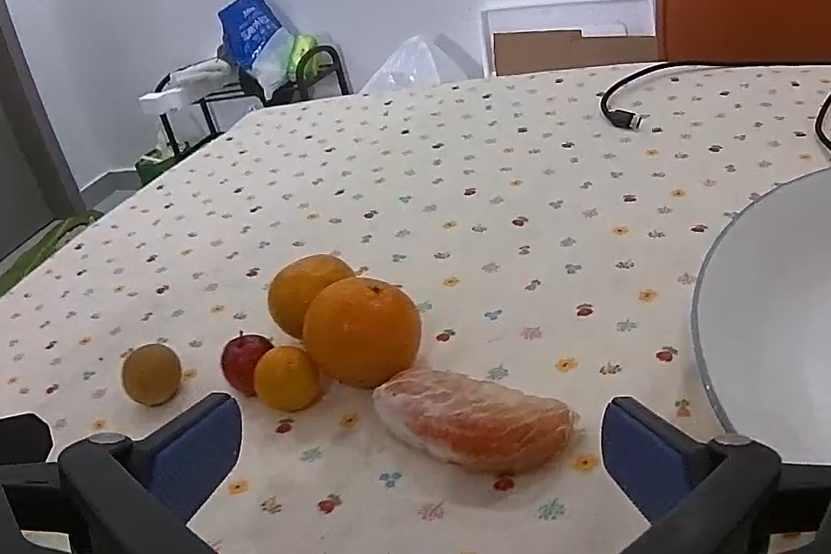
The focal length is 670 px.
In this gripper camera view, is the round fruit at (362, 324) too wide to fit between fingers that open to 57 mm? Yes or no? Answer: no
Which way must the peeled segment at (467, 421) move to reach the plate at (814, 353), left or right? Answer: right
hey, in this photo is the round fruit at (362, 324) on the left or right side of the plate at (814, 353)? Answer: left
with the round fruit at (362, 324) as reference, is the peeled segment up or down in the image Answer: down
